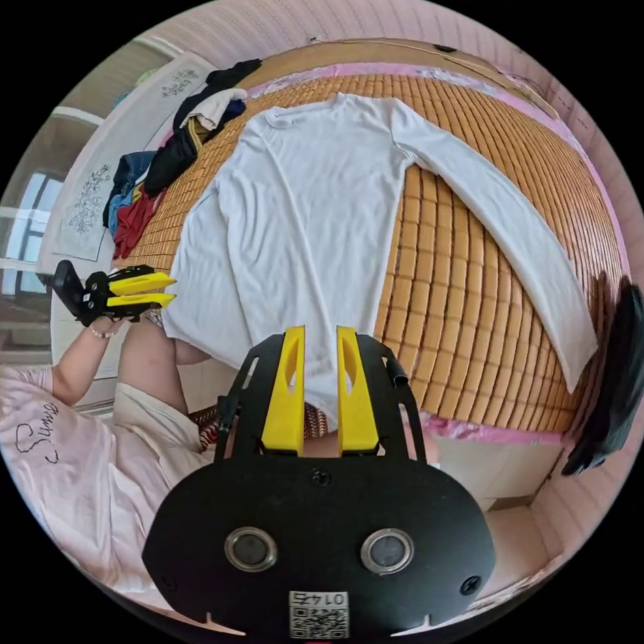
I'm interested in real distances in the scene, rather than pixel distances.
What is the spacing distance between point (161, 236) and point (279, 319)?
1.683ft

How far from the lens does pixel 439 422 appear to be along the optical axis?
22.0cm

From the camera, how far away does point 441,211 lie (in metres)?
0.216

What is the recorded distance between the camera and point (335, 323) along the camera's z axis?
0.844 feet

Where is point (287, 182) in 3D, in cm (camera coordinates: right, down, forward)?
(-6.2, -25.5, 29.2)

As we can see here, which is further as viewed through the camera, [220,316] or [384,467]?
[220,316]

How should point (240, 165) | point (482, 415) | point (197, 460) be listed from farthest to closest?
point (240, 165) → point (197, 460) → point (482, 415)

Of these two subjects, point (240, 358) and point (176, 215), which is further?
point (176, 215)

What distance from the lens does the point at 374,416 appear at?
0.213 ft

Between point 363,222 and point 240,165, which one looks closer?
point 363,222

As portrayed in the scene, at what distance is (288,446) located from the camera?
0.182 ft

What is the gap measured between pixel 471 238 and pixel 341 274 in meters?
0.198

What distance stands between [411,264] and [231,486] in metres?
0.272

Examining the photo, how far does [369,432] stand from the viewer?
0.060m

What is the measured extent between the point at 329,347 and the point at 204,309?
0.258 metres

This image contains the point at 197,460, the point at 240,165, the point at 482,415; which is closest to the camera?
the point at 482,415

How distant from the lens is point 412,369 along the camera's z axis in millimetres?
227

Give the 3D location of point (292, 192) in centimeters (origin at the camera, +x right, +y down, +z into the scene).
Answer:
(-5.1, -22.5, 28.6)

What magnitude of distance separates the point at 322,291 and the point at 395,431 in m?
0.221

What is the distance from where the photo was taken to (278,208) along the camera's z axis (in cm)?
29.0

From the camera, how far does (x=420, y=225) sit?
0.228m

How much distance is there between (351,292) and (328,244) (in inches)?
3.10

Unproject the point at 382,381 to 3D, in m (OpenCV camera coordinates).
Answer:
(0.027, 0.026, 0.078)
